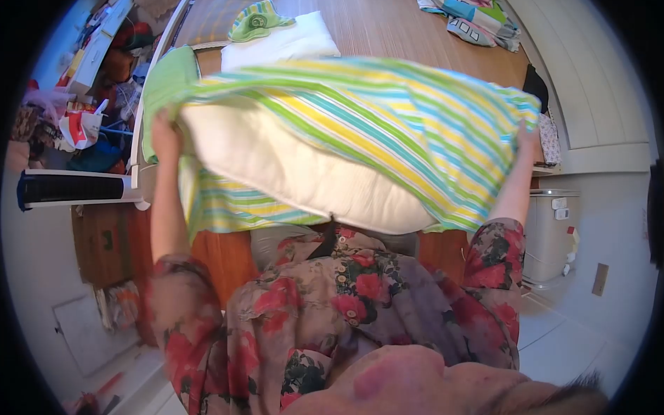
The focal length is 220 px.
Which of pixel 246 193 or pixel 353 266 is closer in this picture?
pixel 353 266

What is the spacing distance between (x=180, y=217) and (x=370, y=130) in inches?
14.59

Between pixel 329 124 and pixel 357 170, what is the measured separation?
0.108m

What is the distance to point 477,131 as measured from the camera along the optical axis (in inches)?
15.12

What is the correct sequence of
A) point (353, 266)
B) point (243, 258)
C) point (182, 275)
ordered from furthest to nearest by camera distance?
1. point (243, 258)
2. point (353, 266)
3. point (182, 275)

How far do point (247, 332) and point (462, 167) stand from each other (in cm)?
50.6

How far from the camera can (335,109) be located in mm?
324

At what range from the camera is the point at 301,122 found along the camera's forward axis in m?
0.347

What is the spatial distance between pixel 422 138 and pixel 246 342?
414mm

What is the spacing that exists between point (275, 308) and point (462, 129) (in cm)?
48.2

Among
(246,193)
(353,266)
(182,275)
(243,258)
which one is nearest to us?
(182,275)

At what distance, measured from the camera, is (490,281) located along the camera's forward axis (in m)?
0.226

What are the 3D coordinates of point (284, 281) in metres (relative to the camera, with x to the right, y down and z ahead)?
(-0.067, 0.104, 0.288)

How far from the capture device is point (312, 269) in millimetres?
326

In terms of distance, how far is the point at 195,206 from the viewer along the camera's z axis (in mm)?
504

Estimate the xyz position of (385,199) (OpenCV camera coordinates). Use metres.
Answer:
(0.110, -0.017, 0.435)

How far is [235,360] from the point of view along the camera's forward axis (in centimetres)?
16.2

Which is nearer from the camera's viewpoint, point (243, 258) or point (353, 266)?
point (353, 266)

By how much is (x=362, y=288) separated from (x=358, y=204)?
0.168m

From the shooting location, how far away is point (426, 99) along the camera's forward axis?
1.220 feet

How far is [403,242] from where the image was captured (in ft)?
1.716

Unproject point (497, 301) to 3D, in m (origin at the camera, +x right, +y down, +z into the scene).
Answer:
(0.214, 0.119, 0.198)
